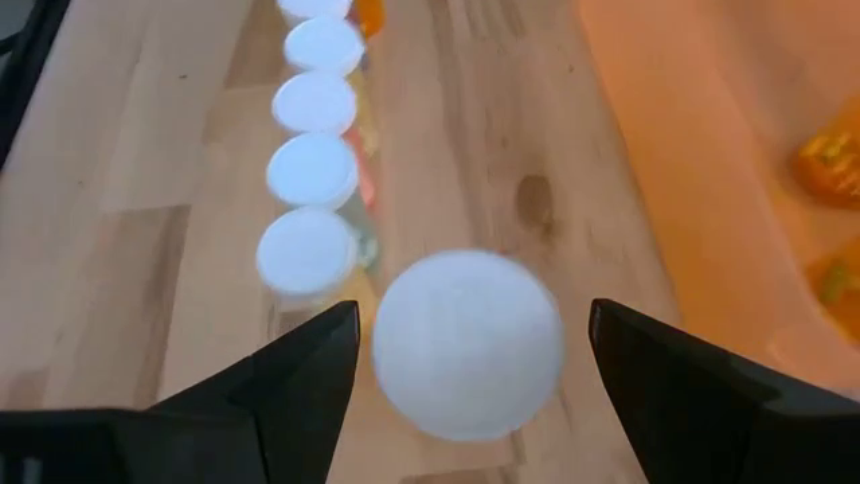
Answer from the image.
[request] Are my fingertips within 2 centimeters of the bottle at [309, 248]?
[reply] no
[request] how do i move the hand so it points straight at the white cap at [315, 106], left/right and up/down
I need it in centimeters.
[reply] 5 centimeters to the left and 5 centimeters up
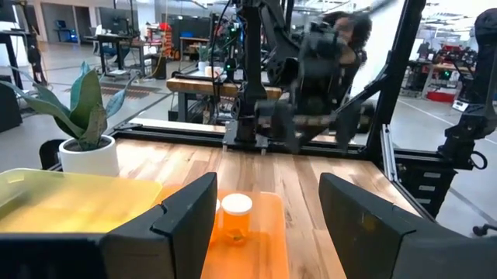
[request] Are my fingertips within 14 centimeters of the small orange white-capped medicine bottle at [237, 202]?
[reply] no
